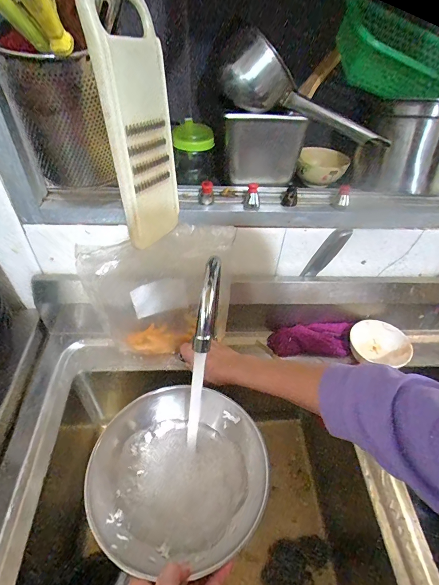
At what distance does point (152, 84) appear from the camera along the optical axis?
373 millimetres

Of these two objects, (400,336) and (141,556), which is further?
(400,336)

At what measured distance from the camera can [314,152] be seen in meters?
0.706

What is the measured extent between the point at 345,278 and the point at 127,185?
0.480 m

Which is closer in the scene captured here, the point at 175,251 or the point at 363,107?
the point at 175,251

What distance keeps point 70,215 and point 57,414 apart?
354 mm

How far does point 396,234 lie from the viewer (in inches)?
23.66

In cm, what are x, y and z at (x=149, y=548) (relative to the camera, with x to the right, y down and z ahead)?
(-7.7, 28.3, 36.9)

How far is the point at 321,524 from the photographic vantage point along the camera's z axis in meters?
0.681

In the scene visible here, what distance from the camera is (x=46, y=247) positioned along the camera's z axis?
590 millimetres

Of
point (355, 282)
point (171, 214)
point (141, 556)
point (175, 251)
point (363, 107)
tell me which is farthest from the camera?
point (355, 282)

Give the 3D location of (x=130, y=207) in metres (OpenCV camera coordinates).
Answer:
(-0.102, -0.097, 0.383)

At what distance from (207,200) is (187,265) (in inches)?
4.88

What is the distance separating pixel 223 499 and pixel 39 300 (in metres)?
0.479

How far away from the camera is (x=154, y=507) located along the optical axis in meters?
0.413

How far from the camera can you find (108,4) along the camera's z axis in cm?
28.7

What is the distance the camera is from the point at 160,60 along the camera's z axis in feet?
1.199

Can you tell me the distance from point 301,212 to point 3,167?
1.534ft

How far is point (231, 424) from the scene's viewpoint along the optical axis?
0.469 meters

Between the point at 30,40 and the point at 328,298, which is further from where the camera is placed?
the point at 328,298

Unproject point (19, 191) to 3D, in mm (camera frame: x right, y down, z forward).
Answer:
(-306, -154, 511)

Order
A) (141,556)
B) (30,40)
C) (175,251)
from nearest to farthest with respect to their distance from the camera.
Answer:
(30,40) → (141,556) → (175,251)

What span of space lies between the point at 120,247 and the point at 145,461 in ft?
0.997
